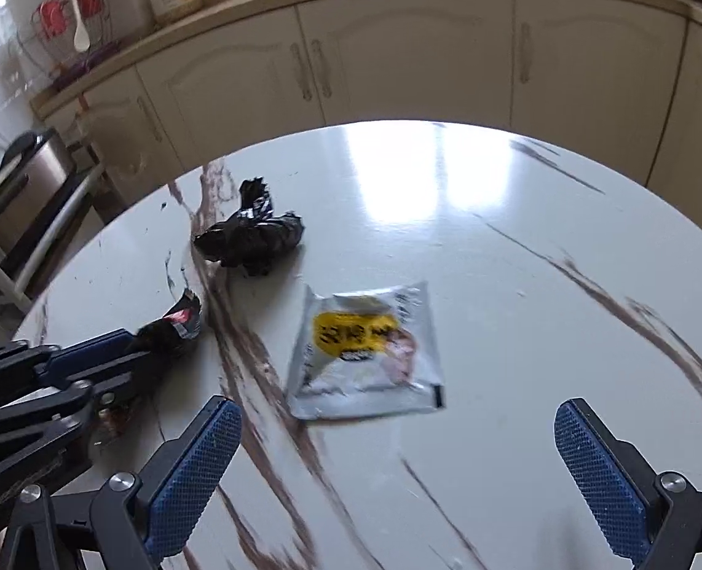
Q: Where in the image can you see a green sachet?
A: Can't see any green sachet
